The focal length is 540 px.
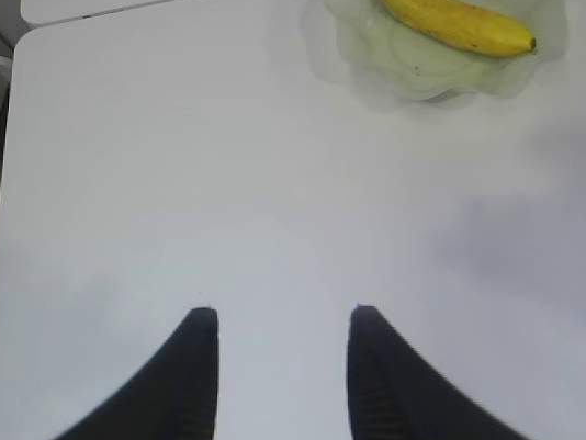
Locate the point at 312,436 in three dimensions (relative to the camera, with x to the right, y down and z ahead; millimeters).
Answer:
(15, 167, 425)

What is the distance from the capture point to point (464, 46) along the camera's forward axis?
0.526 metres

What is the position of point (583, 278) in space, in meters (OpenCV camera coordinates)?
(0.232, 0.046, 0.447)

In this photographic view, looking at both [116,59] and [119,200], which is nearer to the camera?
[119,200]

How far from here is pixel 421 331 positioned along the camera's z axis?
445 millimetres

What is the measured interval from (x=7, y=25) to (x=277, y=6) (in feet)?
3.787

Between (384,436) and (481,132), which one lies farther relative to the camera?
(481,132)

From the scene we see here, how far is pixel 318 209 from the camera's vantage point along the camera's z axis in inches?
19.49

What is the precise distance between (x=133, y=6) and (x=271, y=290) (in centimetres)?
38.4

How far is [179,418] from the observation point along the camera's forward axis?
8.1cm

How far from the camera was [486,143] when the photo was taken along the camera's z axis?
501mm

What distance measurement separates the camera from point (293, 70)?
1.830ft

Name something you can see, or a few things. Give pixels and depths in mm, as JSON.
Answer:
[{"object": "banana", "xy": [441, 11], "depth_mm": 526}]

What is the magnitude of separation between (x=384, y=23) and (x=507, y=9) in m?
0.119

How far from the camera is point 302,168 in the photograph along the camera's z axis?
1.683ft

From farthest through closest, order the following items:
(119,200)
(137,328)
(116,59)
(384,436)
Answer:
(116,59), (119,200), (137,328), (384,436)

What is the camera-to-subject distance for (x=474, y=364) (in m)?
0.432

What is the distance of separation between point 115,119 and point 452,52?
351 millimetres
